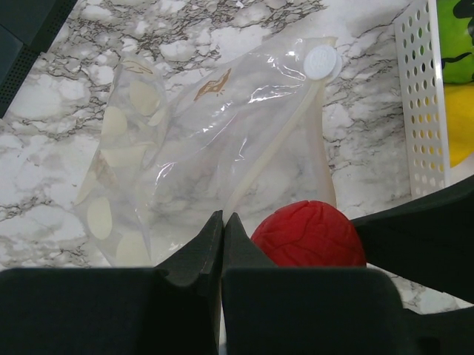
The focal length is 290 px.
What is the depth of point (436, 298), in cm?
34.2
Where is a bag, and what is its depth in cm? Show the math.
Location: (234, 146)
Edge pixels: (89, 169), (322, 134)
Size in pixels = √((322 - 89)² + (169 - 134)²) = 236 px
Physical size ≈ 27.8 cm
Depth = focal length · physical size / size in pixels = 290 · 27.8 / 236 = 34.2 cm
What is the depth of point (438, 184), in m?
0.253
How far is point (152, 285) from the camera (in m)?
0.036
